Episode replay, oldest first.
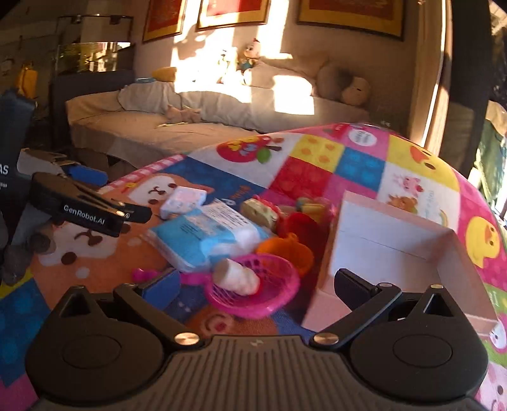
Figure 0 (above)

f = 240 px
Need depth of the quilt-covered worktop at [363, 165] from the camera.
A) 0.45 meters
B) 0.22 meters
A)
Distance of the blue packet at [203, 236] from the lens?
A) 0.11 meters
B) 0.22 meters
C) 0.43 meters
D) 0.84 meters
B)
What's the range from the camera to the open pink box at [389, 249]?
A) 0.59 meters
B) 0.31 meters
B)
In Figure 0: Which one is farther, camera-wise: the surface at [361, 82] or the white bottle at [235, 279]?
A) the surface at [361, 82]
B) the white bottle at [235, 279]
A)
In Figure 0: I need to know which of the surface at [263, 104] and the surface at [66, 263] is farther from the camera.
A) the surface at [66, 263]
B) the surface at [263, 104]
B)
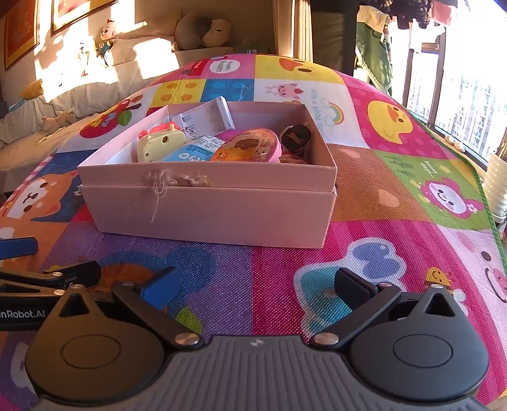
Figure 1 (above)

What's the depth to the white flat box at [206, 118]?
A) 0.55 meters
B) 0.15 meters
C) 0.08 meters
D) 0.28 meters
D)
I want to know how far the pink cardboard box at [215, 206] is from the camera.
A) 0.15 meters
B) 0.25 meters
A)
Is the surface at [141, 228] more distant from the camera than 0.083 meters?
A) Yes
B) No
A)
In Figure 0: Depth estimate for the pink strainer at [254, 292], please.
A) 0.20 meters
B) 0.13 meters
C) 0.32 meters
A)
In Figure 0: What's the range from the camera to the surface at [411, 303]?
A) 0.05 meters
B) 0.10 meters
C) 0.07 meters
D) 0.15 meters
C)
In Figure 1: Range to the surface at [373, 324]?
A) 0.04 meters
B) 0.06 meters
B)
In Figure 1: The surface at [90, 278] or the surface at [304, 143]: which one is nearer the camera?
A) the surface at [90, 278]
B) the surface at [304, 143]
A)
